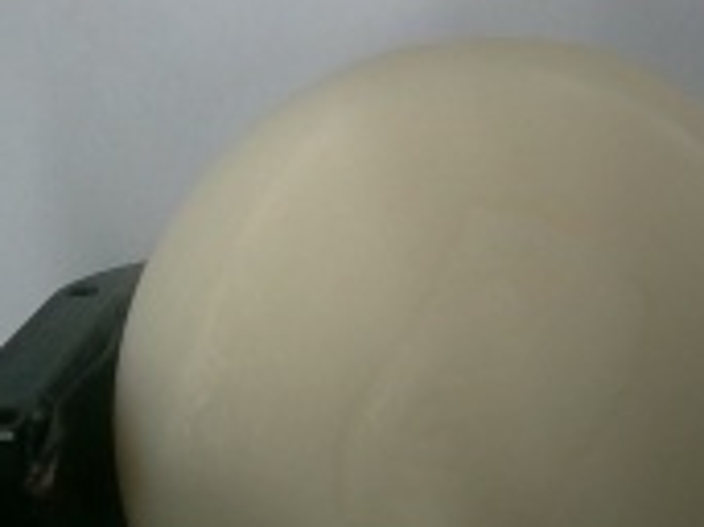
How far off is the spot at (162, 389) from whoever took this picture? Round it. Tell me briefly.
=> Looking through the camera, the spot at (162, 389) is about 7 cm away.
How far off is the spot at (224, 492) from whoever took this picture? Round it. Tell me briefly.
=> Looking through the camera, the spot at (224, 492) is about 6 cm away.
How far off is the spot at (590, 34) from whoever took this picture? Round it. Tell me briefly.
=> Looking through the camera, the spot at (590, 34) is about 11 cm away.
How far off is the spot at (133, 360) from whoever took this picture? Round it. Tell me briefly.
=> Looking through the camera, the spot at (133, 360) is about 7 cm away.
How far off is the spot at (607, 253) from whoever took this picture? Round it. Tell me briefly.
=> Looking through the camera, the spot at (607, 253) is about 6 cm away.
How far off is the spot at (487, 364) from whoever took this picture? Round it. Tell me briefly.
=> Looking through the camera, the spot at (487, 364) is about 6 cm away.
The spot at (187, 393): more than 3 cm from the lens or not?
=> Yes.
